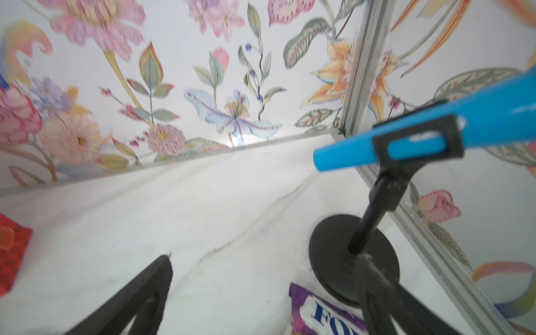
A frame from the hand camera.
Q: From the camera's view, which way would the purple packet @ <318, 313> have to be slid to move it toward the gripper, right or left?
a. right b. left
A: b
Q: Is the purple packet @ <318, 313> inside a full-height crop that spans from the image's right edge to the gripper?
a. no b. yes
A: b
